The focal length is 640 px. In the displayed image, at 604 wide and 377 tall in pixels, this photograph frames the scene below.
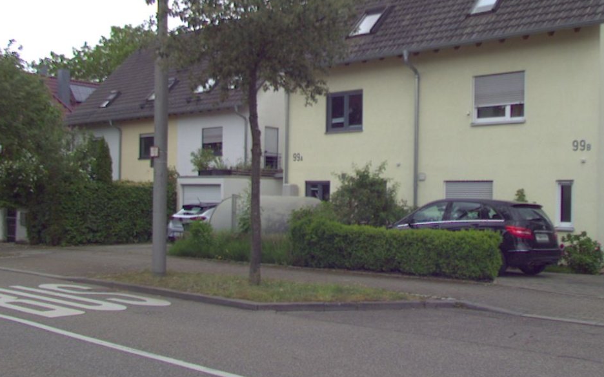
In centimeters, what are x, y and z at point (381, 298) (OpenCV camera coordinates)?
(127, 169, 1023)

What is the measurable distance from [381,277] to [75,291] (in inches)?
238

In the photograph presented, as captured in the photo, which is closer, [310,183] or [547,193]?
[547,193]

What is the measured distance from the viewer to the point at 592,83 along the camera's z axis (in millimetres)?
15092

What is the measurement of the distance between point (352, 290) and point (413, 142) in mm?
7834

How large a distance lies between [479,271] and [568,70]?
261 inches

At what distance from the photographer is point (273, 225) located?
16.4m

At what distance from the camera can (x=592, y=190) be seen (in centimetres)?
1507

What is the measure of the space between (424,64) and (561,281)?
284 inches

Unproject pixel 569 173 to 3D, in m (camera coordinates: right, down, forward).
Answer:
(6.41, -0.35, 15.41)

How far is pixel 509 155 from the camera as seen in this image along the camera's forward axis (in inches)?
644

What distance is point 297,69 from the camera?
34.0 feet

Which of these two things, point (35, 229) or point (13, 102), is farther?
point (35, 229)

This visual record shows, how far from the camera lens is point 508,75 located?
16427 mm

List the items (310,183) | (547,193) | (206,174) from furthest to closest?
(206,174) > (310,183) > (547,193)

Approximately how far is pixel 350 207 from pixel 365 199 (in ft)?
1.39

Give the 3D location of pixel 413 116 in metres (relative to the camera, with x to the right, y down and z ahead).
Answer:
(3.17, -1.99, 18.20)

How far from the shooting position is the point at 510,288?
37.9 feet

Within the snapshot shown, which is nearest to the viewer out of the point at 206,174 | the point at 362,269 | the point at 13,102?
the point at 362,269

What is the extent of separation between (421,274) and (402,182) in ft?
21.1

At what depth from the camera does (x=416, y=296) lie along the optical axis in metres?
10.6

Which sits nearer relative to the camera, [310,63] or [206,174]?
[310,63]

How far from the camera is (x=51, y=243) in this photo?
833 inches
